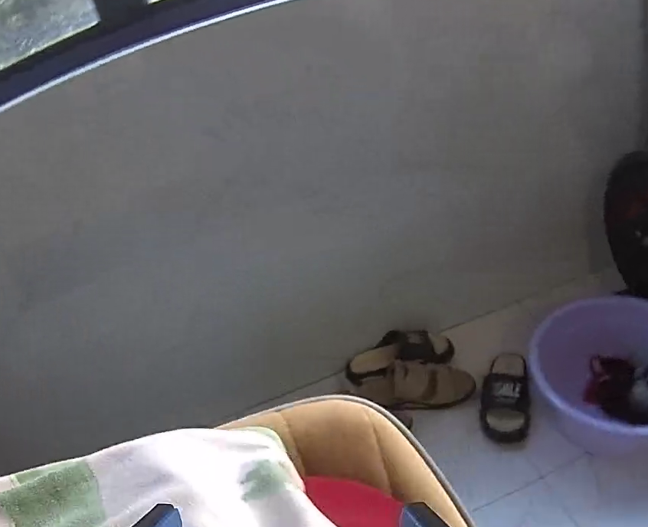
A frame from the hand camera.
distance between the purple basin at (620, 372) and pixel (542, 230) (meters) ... 0.46
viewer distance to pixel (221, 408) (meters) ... 1.49
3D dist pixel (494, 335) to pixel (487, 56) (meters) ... 0.76
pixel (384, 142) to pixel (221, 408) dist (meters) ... 0.81
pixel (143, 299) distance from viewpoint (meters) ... 1.28
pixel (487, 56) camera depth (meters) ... 1.29
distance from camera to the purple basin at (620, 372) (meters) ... 1.32
